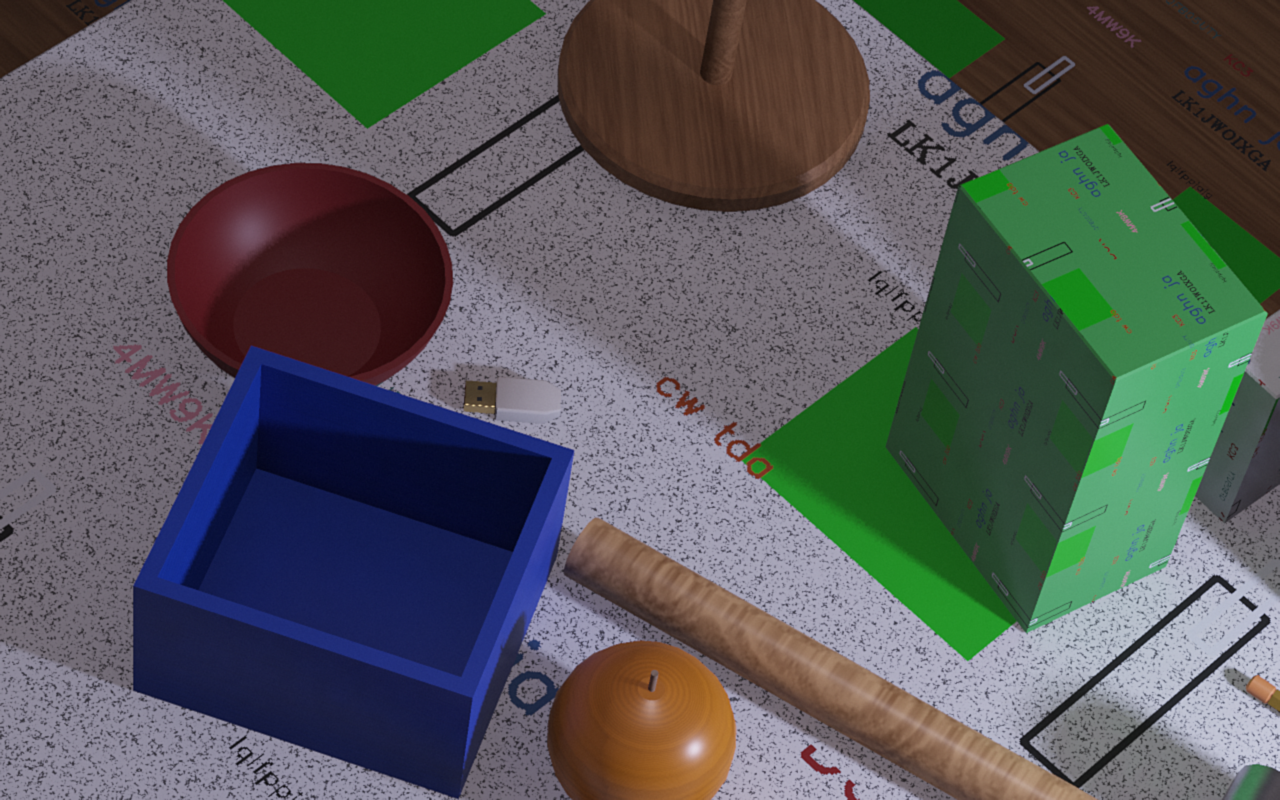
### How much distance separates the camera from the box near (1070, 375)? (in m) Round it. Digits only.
1.3

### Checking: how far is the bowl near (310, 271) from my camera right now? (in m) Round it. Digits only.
1.4

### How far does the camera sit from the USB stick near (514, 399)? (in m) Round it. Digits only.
1.4

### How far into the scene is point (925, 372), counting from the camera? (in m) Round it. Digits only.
1.4

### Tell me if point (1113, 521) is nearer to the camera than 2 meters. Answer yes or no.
Yes.

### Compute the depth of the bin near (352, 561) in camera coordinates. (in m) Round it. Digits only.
1.4

